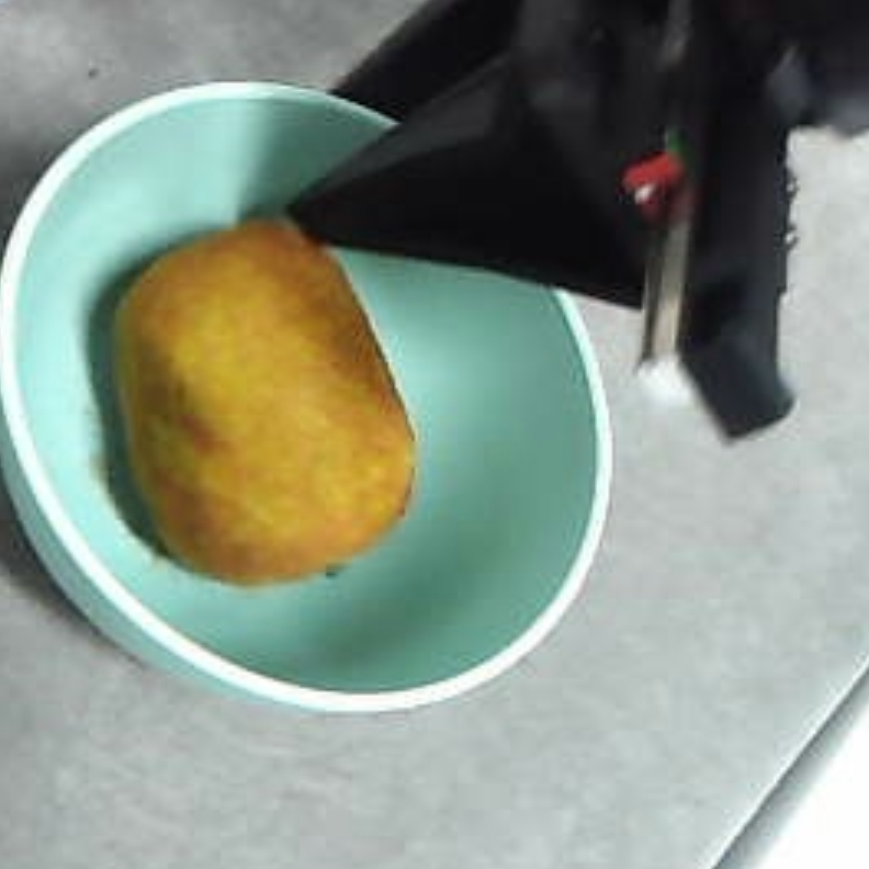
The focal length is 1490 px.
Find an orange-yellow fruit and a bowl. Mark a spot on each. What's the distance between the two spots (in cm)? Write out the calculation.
Orange-yellow fruit: pixel (268, 422), depth ≈ 27.5 cm
Bowl: pixel (413, 623), depth ≈ 29.7 cm
Difference in the image plane ≈ 4.7 cm
Depth difference = 29.7 - 27.5 = 2.2 cm
Total distance = sqrt(difference in the image plane^2 + depth difference^2) = sqrt(4.7^2 + 2.2^2) = 5.2 cm
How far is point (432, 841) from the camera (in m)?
0.313
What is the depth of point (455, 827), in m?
0.316
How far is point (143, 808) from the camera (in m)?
0.289
